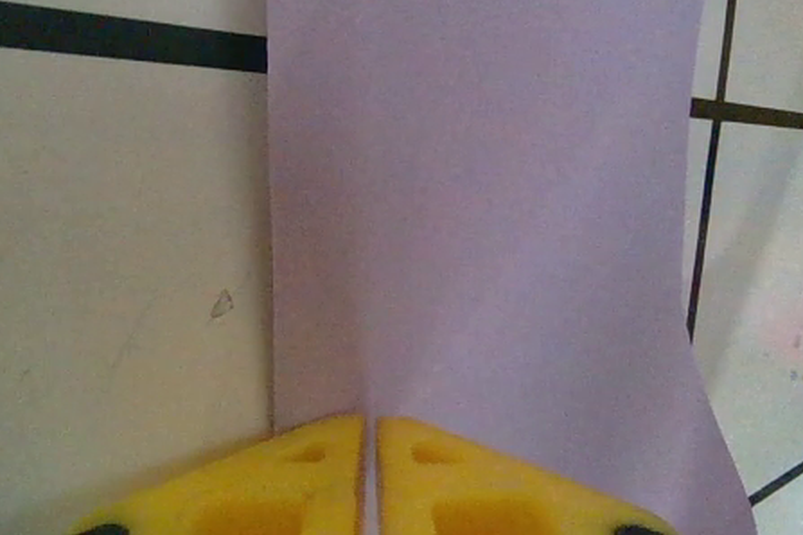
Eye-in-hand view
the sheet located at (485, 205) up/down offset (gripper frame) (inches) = up 1.0
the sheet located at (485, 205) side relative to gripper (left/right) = right
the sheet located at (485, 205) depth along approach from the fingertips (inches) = 0.9
